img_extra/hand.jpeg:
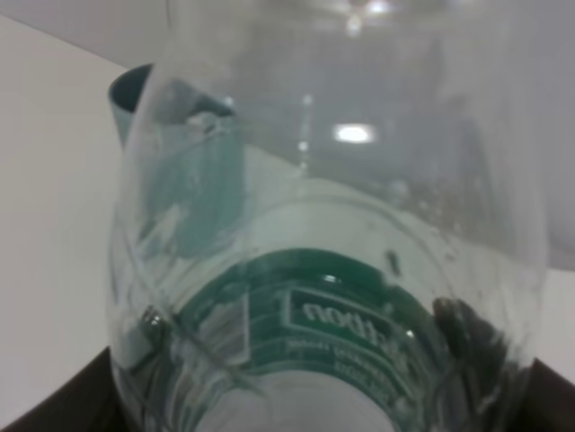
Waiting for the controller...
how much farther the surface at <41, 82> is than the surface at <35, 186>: 6 in
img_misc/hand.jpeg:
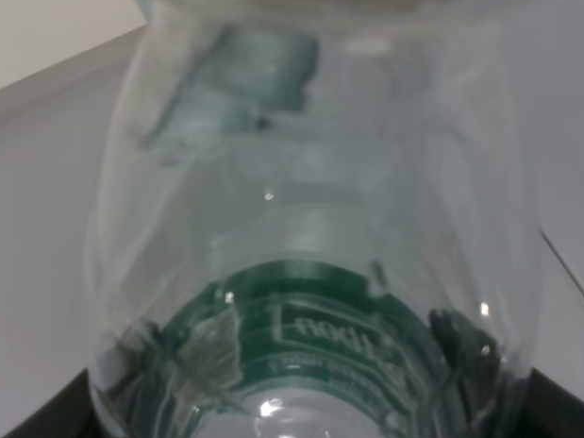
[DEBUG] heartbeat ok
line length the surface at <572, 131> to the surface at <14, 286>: 14 in
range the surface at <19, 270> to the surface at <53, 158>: 3 in
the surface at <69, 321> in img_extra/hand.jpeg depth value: 12 in
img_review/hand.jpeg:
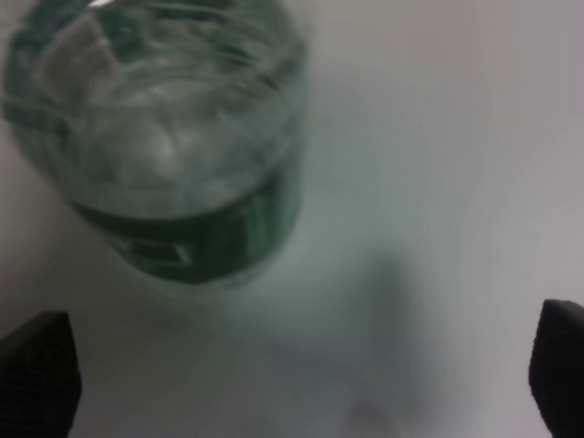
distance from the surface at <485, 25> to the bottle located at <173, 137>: 5 in
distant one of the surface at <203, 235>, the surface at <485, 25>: the surface at <485, 25>
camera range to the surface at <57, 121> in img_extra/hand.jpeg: 19 in
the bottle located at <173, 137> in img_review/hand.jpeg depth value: 7 in
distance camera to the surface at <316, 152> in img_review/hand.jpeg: 7 in
